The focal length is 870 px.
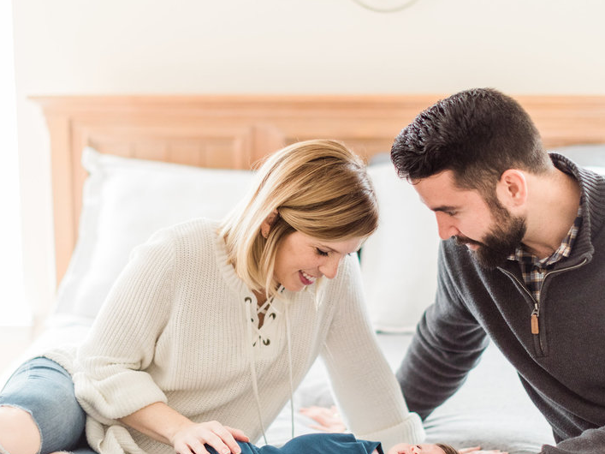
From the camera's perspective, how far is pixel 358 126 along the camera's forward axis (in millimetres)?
2609

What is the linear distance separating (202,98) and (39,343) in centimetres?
88

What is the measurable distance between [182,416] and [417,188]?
54cm

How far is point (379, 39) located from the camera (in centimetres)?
267

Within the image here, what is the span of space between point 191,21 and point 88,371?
5.01 ft

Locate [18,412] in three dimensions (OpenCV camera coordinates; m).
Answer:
(-0.43, 0.28, 1.33)

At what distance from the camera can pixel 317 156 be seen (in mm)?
1462

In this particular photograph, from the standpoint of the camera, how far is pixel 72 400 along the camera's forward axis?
1.44 metres

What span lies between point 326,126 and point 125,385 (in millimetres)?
1375

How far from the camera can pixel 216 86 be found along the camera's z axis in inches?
107

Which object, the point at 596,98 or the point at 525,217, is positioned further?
the point at 596,98

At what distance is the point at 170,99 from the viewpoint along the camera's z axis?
8.57ft

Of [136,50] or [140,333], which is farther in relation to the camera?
[136,50]

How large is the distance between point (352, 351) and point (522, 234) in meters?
0.41

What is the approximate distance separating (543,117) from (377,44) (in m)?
0.55

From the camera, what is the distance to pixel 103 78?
276 cm

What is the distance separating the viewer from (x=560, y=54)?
2.63 meters

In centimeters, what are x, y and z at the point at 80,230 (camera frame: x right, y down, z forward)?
(-65, 1, 256)

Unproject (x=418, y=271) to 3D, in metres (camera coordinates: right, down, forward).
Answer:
(0.31, 0.12, 2.30)

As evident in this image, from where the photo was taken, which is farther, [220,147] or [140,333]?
[220,147]

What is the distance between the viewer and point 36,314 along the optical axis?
9.46ft
